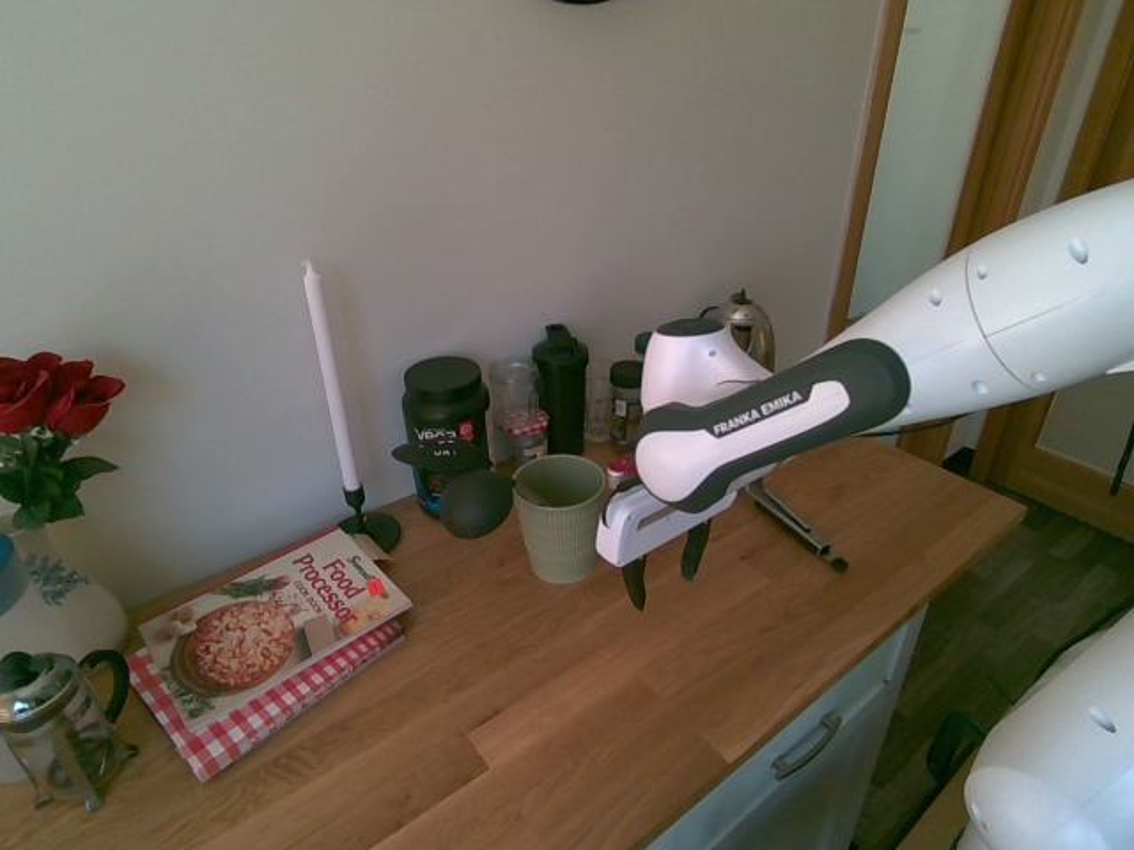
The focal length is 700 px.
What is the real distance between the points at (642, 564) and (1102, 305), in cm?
51.2
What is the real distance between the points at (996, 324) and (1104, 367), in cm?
6.7
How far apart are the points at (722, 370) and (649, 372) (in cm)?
7.6
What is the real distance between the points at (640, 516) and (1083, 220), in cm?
46.3
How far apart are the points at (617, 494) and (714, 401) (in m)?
0.165
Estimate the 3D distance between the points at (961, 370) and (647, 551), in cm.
41.7
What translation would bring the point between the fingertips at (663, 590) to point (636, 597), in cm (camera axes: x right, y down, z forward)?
-3.7, -0.1, -4.1
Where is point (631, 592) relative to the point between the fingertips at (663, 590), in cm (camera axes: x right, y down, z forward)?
-4.3, -0.6, -3.5
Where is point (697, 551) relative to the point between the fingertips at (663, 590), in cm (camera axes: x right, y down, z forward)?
4.0, -5.0, -0.9
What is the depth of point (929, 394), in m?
0.467
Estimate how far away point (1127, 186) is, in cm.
38.8
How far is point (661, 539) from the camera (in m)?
0.788
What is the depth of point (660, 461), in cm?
60.1
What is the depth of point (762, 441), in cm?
53.7
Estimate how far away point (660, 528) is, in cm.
77.8
